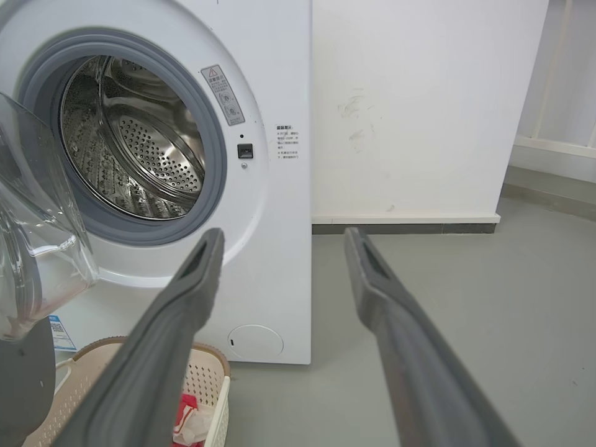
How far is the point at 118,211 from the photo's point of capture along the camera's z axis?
1.874 feet

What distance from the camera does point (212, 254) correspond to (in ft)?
0.314

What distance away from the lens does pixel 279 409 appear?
590 millimetres

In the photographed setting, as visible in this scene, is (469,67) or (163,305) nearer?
(163,305)

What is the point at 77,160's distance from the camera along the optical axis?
66.6cm

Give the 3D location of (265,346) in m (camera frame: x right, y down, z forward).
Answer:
(-0.068, 0.250, 0.620)

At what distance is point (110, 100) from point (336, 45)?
0.640 metres

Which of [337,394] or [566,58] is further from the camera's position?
[566,58]

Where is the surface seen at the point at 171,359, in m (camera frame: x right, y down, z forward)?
(-0.029, 0.031, 0.068)

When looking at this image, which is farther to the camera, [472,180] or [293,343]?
[472,180]

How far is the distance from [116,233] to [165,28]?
1.134 ft

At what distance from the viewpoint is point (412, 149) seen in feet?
3.319

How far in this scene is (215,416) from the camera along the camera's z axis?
1.371 ft

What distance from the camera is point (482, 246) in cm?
107.3

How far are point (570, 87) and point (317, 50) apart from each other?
121.9cm

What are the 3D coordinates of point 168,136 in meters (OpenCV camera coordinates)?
(-0.352, -0.236, 0.807)

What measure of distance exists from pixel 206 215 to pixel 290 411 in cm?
40.8

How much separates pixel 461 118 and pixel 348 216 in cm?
46.7

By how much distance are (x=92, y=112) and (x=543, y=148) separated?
1.825 metres

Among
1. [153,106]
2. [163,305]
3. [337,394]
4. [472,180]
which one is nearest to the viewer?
[163,305]

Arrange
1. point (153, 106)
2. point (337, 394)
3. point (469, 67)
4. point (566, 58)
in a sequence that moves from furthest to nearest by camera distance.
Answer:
point (566, 58), point (469, 67), point (153, 106), point (337, 394)

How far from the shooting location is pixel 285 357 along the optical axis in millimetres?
635

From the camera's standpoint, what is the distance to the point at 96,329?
61.8 centimetres
